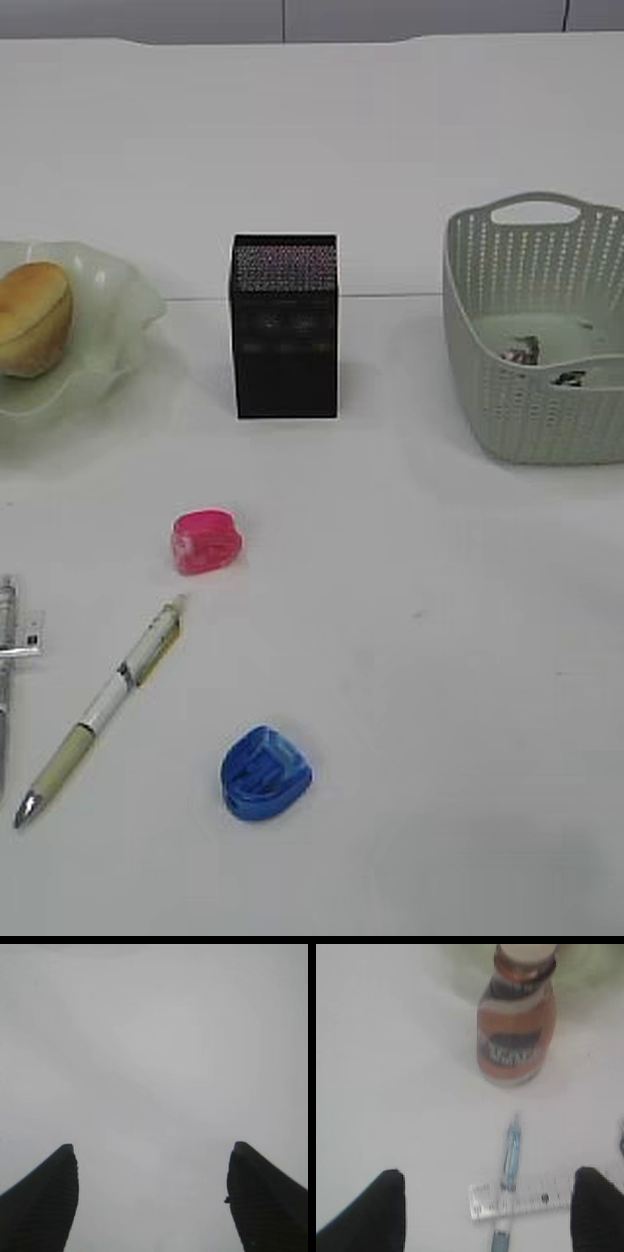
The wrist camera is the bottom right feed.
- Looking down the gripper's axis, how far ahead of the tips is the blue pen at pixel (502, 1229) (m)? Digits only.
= 0.160
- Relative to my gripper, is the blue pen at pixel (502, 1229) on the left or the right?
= right
